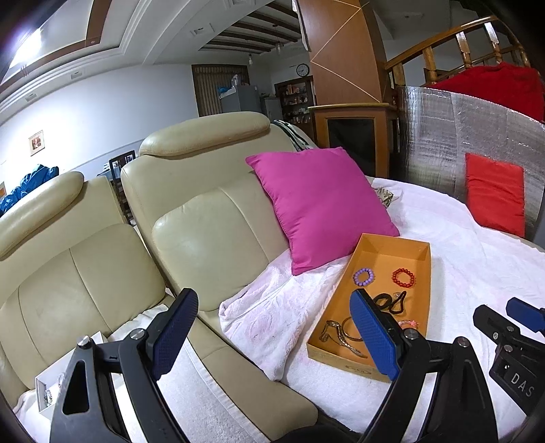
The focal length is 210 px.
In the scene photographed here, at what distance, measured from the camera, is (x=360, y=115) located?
85.8 cm

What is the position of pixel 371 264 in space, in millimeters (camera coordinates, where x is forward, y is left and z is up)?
(509, -265, -84)

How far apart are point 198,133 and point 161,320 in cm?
64.2

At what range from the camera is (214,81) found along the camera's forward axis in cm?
359.7

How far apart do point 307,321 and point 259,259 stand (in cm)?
21.9

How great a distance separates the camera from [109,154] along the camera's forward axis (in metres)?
2.553

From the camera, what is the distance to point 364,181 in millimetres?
626

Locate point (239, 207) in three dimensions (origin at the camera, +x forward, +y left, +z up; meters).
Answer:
(0.573, 0.089, 0.073)

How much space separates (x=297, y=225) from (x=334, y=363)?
342mm

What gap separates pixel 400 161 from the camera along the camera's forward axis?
1013mm

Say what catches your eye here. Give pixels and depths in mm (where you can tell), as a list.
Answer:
- bangle (347, 329)
- tray (392, 245): 505 mm
- beige leather backrest (211, 218): 538 mm
- small white box (41, 390)

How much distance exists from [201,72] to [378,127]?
433.9 centimetres

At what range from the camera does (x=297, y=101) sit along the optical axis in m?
4.366

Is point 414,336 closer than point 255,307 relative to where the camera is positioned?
Yes

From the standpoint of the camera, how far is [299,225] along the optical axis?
53.0 centimetres

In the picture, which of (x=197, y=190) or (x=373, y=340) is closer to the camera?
(x=373, y=340)

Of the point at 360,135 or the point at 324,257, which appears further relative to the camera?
the point at 360,135

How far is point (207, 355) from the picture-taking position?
0.373 m
